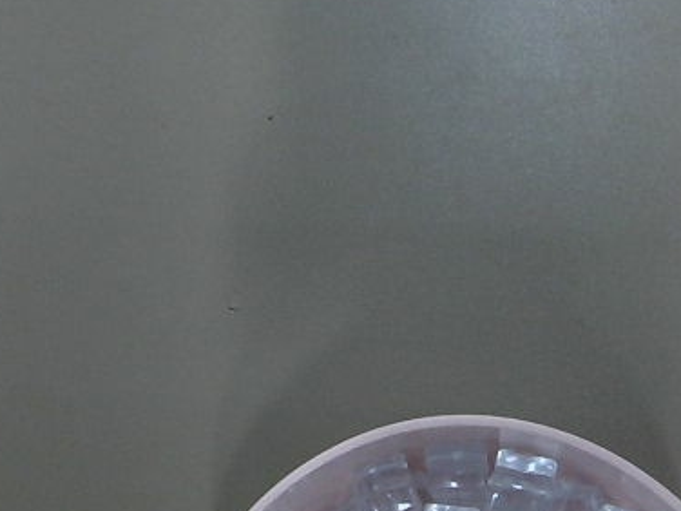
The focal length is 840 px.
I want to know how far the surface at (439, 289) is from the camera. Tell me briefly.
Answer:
I'd say 0.388 metres.
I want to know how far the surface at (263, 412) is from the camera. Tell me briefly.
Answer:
I'd say 0.388 metres.
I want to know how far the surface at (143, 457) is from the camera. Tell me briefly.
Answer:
I'd say 0.392 metres.
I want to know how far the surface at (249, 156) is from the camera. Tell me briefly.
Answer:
I'd say 0.416 metres.
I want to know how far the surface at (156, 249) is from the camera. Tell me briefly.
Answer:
I'd say 0.413 metres.
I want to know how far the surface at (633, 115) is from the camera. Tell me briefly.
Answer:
I'd say 0.391 metres.
